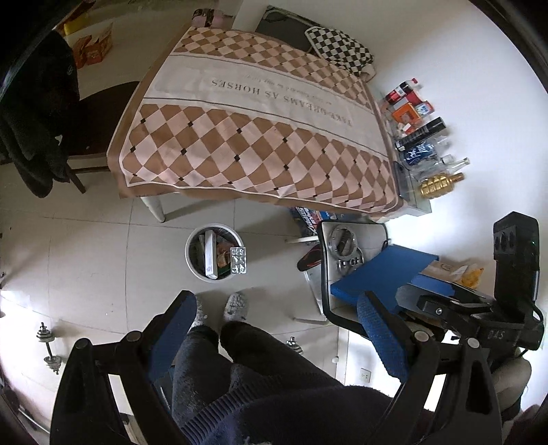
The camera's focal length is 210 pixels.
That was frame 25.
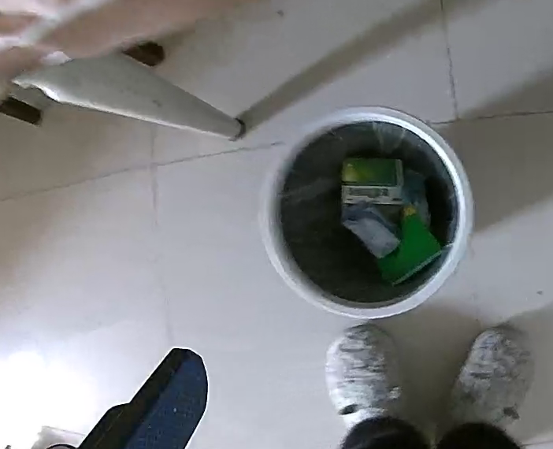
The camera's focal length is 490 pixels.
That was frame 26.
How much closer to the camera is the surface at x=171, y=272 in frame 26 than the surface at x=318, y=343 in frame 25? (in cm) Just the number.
26.3
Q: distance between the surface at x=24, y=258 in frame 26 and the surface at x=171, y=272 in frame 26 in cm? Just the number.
47.0
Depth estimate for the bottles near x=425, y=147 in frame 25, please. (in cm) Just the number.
61.6
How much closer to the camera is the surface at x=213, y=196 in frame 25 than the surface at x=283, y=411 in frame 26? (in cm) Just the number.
33.1
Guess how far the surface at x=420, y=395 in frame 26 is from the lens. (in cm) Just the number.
78.2
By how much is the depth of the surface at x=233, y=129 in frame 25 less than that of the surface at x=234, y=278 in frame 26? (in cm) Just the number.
45.6
